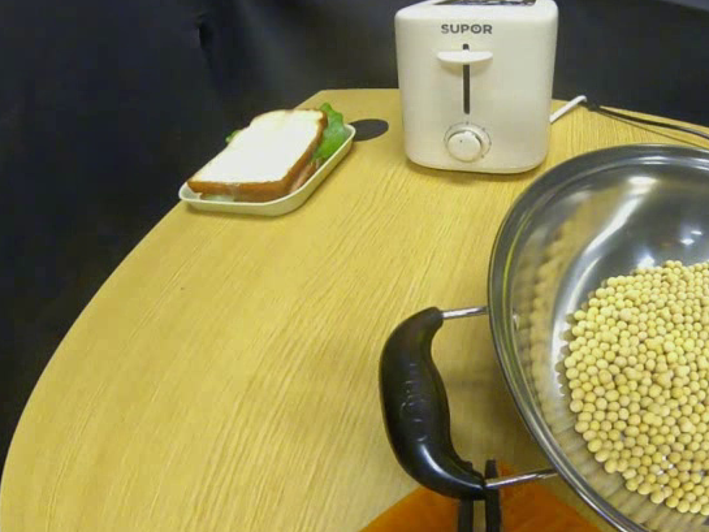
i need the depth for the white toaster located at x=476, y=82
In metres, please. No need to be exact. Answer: around 0.26 metres
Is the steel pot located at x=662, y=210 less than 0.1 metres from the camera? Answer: nope
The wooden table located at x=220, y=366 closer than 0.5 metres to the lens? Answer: yep
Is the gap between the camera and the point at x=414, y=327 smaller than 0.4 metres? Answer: yep
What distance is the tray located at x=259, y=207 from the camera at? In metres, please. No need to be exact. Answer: around 0.32 metres
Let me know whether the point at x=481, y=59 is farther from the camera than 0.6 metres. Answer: nope
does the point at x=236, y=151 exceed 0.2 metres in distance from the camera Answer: yep
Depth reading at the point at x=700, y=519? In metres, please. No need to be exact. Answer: around 0.10 metres
